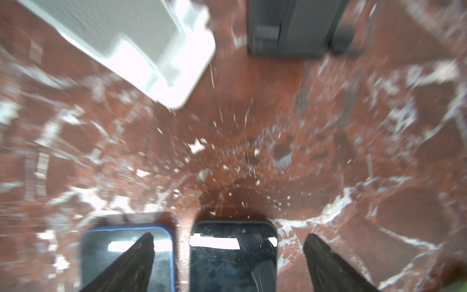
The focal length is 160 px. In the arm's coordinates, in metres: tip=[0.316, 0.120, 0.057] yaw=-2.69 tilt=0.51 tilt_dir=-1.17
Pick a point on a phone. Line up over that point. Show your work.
Phone: pixel (232, 247)
Where the gripper would land: (227, 212)
Error right in the image ≈ 0.004 m
Error up in the image ≈ -0.024 m
Image right, in the arm's axes = (cos(yaw), sin(yaw)) = (cos(-2.69), sin(-2.69)) = (-0.900, -0.436)
Image up, in the arm's axes = (-sin(yaw), cos(yaw)) = (0.436, -0.900)
Move = error right × image right + error up × image up = 0.004 × (-0.900, -0.436) + (-0.024) × (0.436, -0.900) = (-0.014, 0.020) m
Target = tip + move = (0.316, 0.120) + (-0.014, 0.020) = (0.302, 0.140) m
Distance to move = √((-0.014)² + 0.020²) = 0.024 m
Lined up before moving (within 0.02 m)? 0.024 ≥ 0.02, so no
